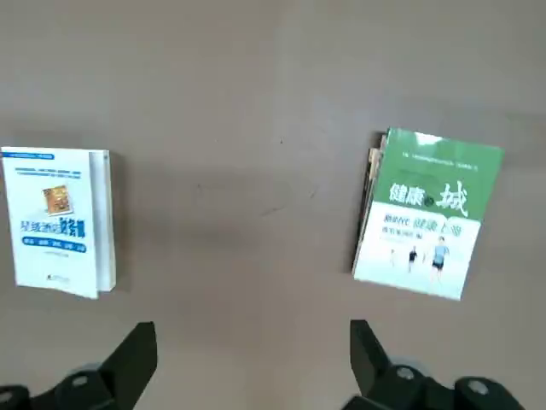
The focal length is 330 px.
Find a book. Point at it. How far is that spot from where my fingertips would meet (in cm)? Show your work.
Where the fingertips would meet: pixel (256, 322), depth ≈ 15.6 cm
Book: pixel (435, 183), depth ≈ 49.5 cm
Forward = object depth − fingertip depth = 49.5 − 15.6 = 33.9 cm
Right of the fingertips ≈ 25.2 cm
Down from the fingertips ≈ -9.0 cm
Distance = √(forward² + right² + down²) = √(33.9² + 25.2² + (-9.0)²) = 43.2 cm
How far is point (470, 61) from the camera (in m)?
0.50
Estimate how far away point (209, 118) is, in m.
0.53
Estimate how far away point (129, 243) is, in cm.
57.3
